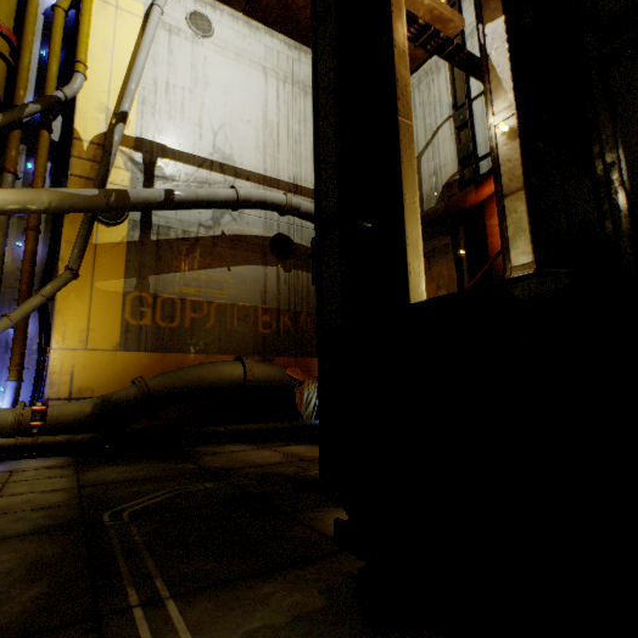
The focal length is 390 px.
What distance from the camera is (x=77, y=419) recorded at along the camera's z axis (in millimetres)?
7000

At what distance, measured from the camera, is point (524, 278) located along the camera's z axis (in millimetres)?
1307

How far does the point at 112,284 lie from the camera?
8.84 meters

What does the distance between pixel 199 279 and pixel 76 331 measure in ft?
10.1

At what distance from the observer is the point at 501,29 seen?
25.1 ft

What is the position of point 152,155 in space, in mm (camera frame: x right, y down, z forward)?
(-4325, -4247, 9841)

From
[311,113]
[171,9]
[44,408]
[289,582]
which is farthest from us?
[311,113]

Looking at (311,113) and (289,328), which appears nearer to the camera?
(289,328)

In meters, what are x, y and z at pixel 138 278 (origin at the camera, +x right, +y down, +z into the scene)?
(-4.38, -0.99, 9.17)

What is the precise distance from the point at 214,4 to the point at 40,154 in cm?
733

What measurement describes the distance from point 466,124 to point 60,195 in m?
10.5

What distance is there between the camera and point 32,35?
345 inches

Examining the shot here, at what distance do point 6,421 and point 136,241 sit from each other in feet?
15.5

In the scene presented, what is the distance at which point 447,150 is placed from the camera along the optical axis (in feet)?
38.8

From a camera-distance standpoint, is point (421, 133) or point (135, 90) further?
point (421, 133)

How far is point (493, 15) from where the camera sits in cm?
782

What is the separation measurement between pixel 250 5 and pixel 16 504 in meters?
8.66

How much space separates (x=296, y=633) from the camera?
1.72 metres

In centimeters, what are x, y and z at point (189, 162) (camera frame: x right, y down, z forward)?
(-354, -425, 1037)

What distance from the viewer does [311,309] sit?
11.8 metres

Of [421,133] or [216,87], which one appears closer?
[216,87]

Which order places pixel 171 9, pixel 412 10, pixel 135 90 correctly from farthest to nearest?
1. pixel 171 9
2. pixel 135 90
3. pixel 412 10

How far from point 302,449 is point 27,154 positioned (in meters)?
9.09
